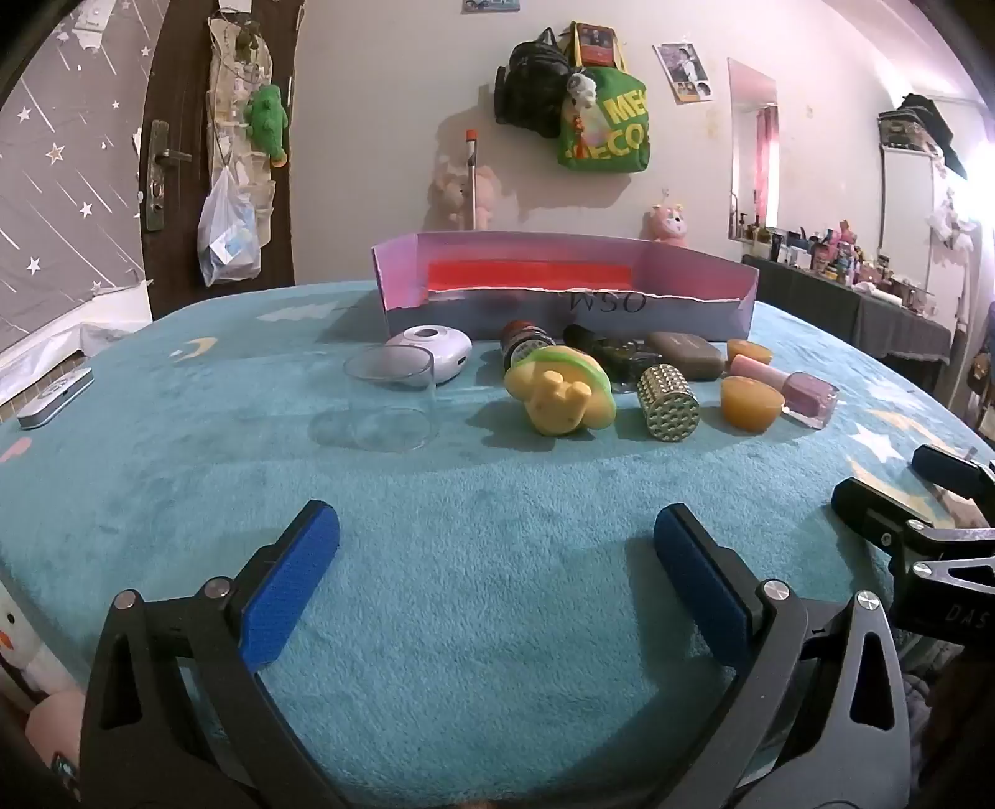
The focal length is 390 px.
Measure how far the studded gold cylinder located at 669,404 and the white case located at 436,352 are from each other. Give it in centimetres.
11.4cm
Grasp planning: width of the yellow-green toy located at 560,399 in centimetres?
3.4cm
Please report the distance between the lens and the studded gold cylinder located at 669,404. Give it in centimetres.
14.6cm
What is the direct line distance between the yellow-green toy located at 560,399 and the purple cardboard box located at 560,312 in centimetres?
12.6cm
